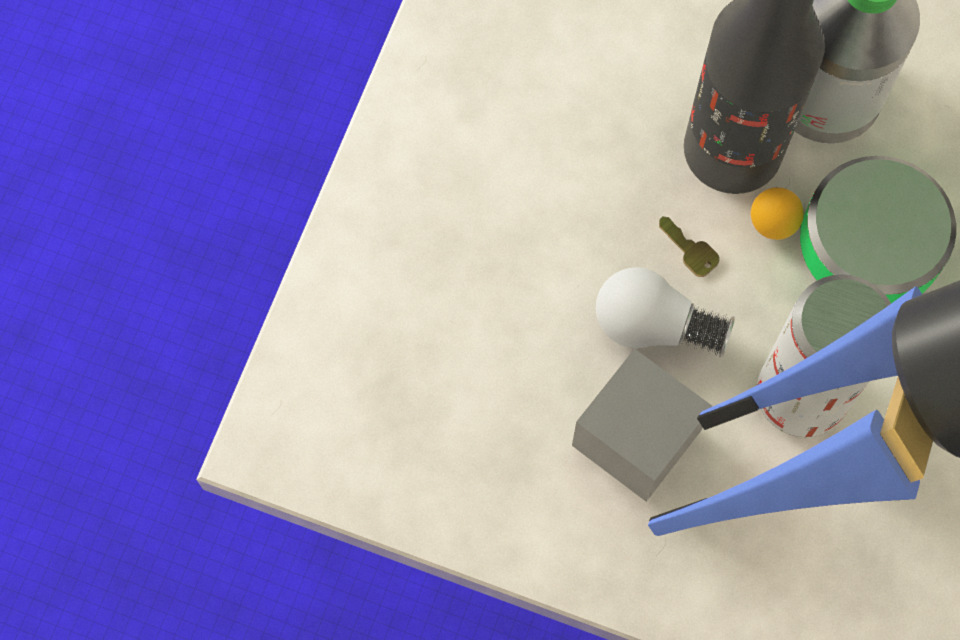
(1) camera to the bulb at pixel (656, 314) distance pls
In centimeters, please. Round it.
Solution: 99
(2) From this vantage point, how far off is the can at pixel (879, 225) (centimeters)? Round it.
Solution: 101
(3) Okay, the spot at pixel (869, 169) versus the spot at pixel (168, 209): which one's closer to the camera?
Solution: spot at pixel (869, 169)
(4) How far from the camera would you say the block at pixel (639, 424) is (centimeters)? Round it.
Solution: 96
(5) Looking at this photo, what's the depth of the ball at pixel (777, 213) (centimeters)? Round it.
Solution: 102
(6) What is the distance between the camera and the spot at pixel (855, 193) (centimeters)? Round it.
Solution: 102
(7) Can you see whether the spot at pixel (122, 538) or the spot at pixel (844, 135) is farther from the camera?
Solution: spot at pixel (122, 538)
